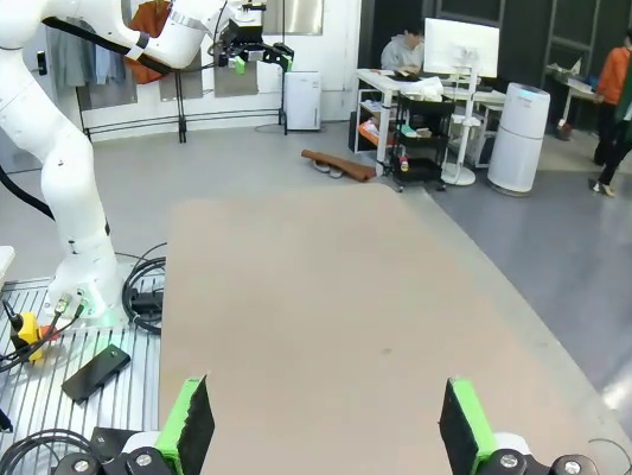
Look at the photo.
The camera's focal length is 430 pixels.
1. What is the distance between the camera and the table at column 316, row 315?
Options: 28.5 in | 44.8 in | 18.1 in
28.5 in
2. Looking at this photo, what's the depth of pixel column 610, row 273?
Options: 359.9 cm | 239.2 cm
239.2 cm
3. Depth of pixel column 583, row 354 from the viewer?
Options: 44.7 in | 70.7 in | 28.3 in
70.7 in
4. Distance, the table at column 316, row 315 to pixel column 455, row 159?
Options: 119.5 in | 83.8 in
119.5 in
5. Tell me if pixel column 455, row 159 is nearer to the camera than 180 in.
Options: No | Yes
Yes
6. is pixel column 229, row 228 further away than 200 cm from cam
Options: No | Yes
No
